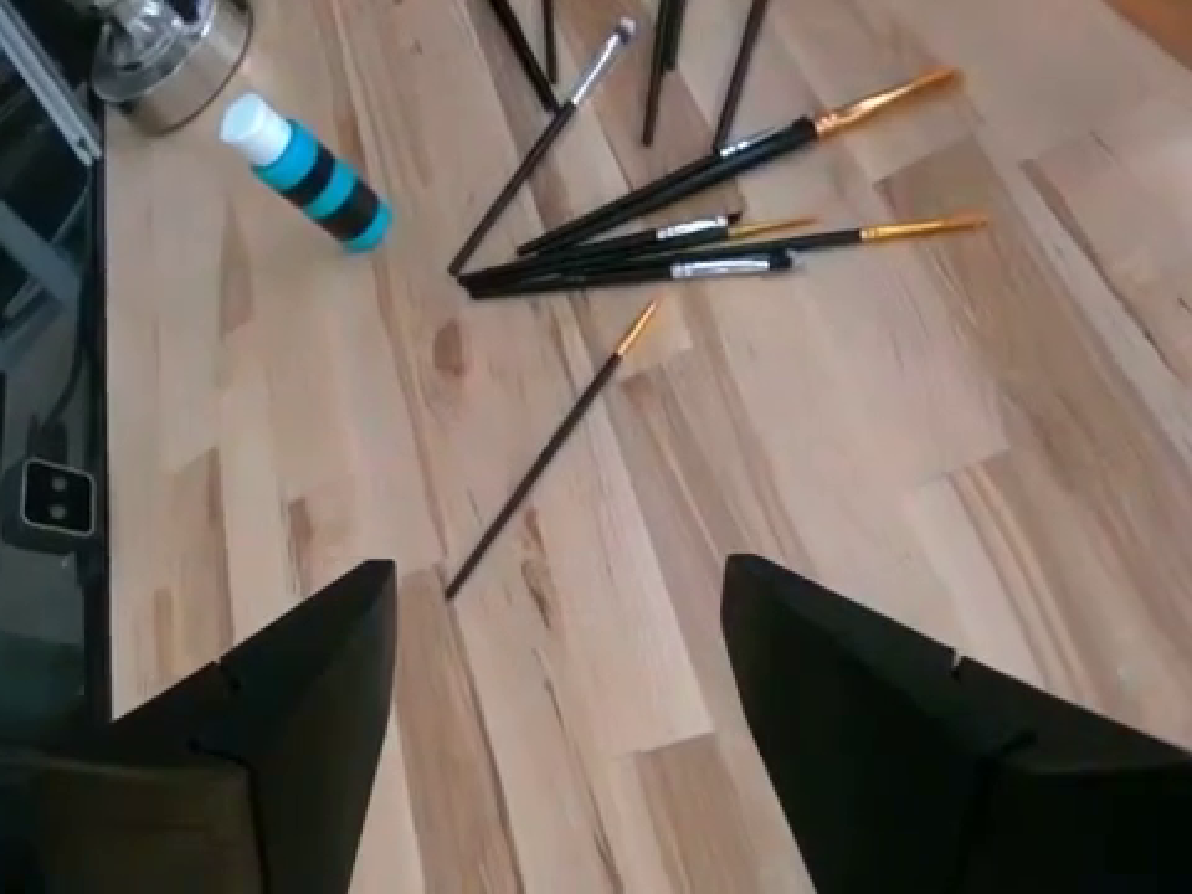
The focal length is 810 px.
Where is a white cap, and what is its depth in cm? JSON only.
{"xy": [259, 127], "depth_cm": 37.3}
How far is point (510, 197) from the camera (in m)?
0.409
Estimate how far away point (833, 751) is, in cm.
7.8
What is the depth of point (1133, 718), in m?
0.231
